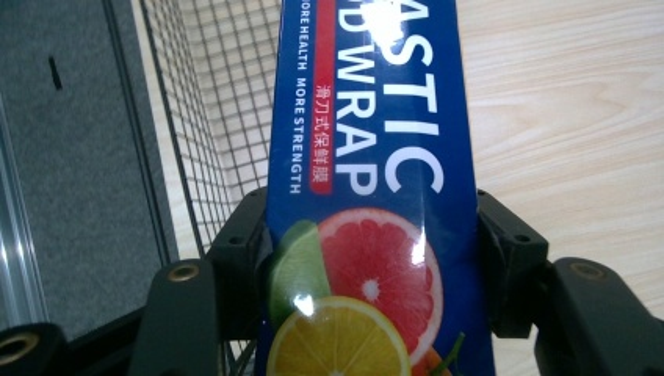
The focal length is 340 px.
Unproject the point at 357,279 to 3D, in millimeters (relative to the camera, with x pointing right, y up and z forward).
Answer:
(6, -20, 76)

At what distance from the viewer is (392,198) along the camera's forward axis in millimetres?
81

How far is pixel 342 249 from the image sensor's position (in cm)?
7.8

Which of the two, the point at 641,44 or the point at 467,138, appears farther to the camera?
the point at 641,44

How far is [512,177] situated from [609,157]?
0.082 metres

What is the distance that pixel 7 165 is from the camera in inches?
36.39

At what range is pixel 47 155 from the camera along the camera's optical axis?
952 millimetres

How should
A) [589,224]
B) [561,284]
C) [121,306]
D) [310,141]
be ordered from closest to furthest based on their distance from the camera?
[561,284], [310,141], [589,224], [121,306]

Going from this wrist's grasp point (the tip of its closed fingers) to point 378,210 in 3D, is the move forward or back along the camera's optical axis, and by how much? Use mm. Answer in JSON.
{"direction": "back", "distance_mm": 33}

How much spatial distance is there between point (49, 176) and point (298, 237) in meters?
1.176

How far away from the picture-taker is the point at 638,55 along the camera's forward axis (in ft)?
0.913

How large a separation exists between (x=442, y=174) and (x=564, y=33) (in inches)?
11.14

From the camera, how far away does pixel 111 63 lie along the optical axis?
0.971 m

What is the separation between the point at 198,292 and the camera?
63 mm

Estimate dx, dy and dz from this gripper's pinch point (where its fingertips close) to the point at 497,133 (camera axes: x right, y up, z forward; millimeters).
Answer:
(121, 51, 156)

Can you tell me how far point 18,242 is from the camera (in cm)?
91.3

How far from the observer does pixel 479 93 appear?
27.2 cm

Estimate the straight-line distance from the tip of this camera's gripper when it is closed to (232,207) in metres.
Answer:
0.169

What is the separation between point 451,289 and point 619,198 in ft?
0.911

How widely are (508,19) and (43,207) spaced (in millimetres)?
1183

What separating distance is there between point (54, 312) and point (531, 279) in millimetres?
1226

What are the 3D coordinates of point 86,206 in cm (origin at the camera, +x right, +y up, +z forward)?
(-68.9, -5.0, 94.7)

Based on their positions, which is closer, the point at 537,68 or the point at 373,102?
the point at 373,102

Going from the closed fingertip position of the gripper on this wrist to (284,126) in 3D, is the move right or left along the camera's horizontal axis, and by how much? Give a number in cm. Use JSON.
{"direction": "left", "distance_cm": 2.2}

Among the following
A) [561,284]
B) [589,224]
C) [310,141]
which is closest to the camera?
[561,284]

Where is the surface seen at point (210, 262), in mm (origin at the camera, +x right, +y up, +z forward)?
(-26, -16, 71)

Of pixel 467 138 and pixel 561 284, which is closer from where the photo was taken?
pixel 561 284
